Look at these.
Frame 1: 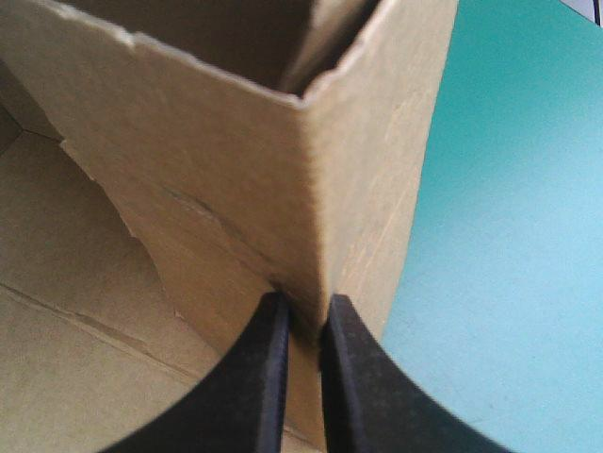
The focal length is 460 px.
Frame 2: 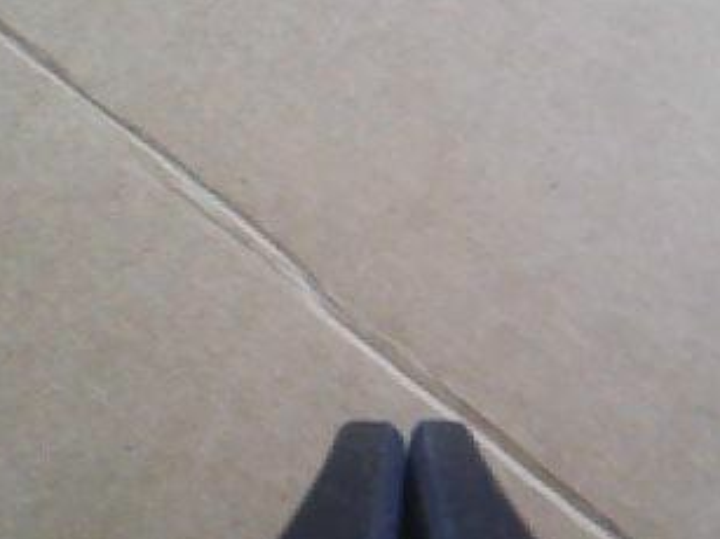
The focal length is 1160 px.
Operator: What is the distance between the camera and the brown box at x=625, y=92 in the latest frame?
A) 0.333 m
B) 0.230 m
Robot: B) 0.230 m
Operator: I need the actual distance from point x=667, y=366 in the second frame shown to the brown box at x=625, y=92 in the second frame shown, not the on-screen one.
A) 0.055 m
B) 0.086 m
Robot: A) 0.055 m
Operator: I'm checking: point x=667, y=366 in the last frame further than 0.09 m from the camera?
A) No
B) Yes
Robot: B) Yes
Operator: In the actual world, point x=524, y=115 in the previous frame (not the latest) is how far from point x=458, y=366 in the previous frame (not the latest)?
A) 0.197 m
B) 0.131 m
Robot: A) 0.197 m
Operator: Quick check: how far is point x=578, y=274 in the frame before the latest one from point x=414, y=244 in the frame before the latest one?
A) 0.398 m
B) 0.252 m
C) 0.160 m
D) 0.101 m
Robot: D) 0.101 m
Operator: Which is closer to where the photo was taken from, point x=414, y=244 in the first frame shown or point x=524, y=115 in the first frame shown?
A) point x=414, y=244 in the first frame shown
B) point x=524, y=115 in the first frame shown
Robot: A) point x=414, y=244 in the first frame shown
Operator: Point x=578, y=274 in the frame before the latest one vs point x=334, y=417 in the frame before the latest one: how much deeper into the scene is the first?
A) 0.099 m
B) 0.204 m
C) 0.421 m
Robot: B) 0.204 m
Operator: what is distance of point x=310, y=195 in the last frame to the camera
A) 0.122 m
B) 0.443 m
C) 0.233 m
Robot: C) 0.233 m
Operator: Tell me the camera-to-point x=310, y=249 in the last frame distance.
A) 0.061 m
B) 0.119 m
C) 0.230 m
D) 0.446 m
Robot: C) 0.230 m
